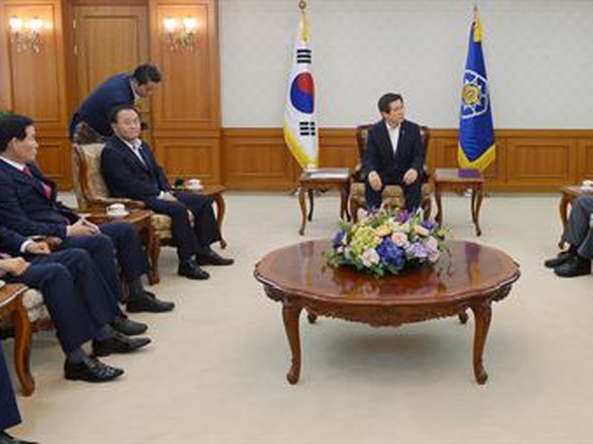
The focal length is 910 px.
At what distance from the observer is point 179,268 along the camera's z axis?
21.6ft

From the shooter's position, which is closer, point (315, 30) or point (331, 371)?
point (331, 371)

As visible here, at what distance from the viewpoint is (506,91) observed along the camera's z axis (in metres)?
10.3

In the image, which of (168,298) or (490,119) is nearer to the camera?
(168,298)

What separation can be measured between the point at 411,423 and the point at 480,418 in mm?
297

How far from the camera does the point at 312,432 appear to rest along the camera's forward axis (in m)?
3.68

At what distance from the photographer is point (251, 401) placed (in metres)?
4.07

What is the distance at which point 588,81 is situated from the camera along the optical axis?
1022 cm

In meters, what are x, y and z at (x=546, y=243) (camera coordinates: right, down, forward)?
(2.12, 0.19, 7.53)

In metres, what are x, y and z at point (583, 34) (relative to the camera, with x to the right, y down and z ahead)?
(3.29, -2.17, 10.15)

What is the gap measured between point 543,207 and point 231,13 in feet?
13.7

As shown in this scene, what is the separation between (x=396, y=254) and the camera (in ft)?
14.2

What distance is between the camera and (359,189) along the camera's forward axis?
25.8ft

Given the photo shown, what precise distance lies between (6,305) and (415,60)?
24.1 feet

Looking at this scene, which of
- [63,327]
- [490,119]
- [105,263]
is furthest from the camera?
[490,119]

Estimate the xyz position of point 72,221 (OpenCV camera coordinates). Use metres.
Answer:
(-1.31, -0.01, 5.54)

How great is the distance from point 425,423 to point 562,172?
7337 millimetres

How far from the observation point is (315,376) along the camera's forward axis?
4352mm

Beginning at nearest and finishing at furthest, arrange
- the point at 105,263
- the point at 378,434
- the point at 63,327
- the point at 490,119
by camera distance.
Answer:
1. the point at 378,434
2. the point at 63,327
3. the point at 105,263
4. the point at 490,119

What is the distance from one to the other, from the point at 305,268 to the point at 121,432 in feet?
4.29

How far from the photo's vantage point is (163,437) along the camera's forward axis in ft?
12.1

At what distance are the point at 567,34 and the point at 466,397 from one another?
7199 mm

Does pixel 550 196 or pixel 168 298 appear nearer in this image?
pixel 168 298
